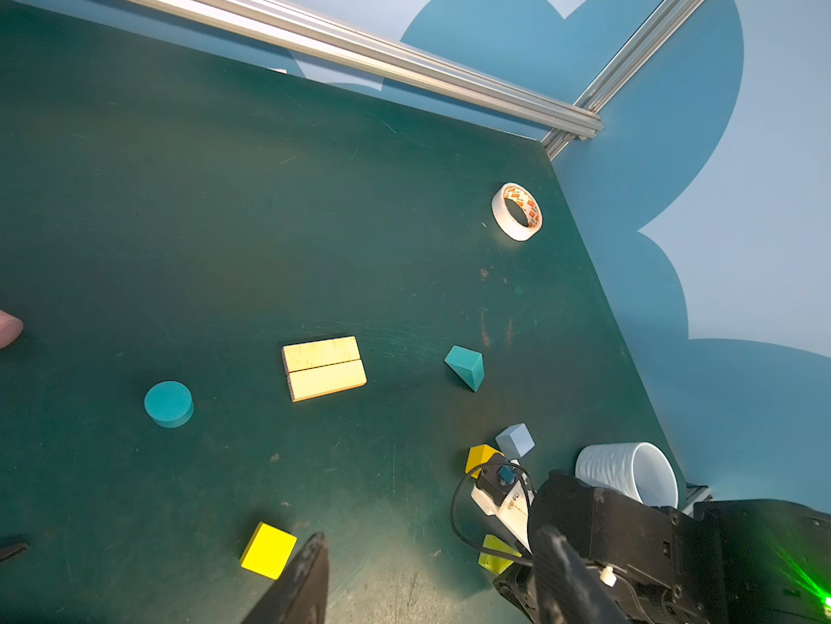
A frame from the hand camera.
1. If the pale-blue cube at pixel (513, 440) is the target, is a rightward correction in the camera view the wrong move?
no
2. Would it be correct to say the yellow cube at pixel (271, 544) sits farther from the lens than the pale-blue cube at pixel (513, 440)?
no
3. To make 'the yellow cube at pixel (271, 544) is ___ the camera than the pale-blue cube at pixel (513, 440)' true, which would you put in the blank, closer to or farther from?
closer to
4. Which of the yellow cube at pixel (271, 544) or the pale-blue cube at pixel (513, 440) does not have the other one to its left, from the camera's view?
the yellow cube
